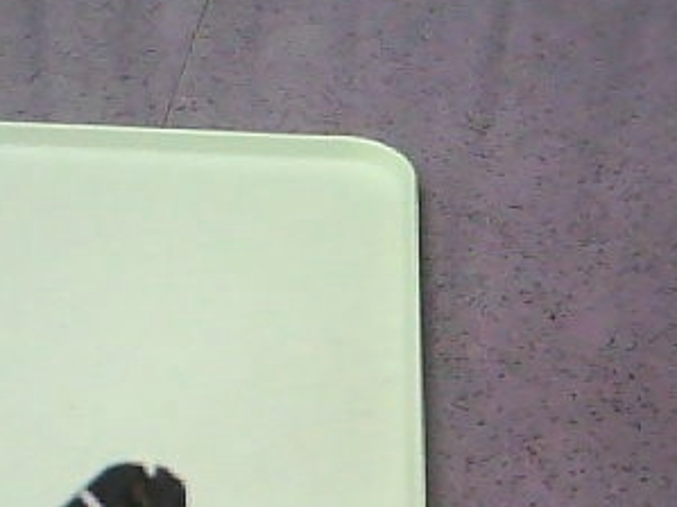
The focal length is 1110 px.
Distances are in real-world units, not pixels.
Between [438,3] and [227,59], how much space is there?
14.7 cm

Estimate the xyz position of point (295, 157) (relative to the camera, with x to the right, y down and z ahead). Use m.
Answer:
(-0.021, -0.047, 0.541)

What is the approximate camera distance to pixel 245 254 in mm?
485

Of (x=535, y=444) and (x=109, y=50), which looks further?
(x=109, y=50)

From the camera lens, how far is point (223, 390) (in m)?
0.421

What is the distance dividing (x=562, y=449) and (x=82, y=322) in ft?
0.632

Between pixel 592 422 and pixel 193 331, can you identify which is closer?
pixel 592 422

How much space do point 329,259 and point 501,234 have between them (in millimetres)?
82

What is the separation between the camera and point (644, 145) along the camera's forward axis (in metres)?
0.564

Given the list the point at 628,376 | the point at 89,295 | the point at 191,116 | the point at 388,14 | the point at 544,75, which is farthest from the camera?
the point at 388,14

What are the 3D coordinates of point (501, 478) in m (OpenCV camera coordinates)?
(0.057, 0.079, 0.391)

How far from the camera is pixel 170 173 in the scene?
53.1 cm

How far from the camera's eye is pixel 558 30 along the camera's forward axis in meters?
0.664

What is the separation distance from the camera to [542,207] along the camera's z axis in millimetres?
520

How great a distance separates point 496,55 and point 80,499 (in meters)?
0.562

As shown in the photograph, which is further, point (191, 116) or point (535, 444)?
point (191, 116)

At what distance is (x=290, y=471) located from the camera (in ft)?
1.281

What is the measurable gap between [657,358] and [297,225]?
168 mm

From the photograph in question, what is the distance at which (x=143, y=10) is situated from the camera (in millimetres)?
673

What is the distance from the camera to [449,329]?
0.452 metres

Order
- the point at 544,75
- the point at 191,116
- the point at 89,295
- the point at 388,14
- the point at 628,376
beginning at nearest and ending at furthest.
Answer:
1. the point at 628,376
2. the point at 89,295
3. the point at 191,116
4. the point at 544,75
5. the point at 388,14

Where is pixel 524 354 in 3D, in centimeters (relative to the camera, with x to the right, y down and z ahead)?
(7.4, 4.0, 44.0)

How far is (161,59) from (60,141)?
10.4cm
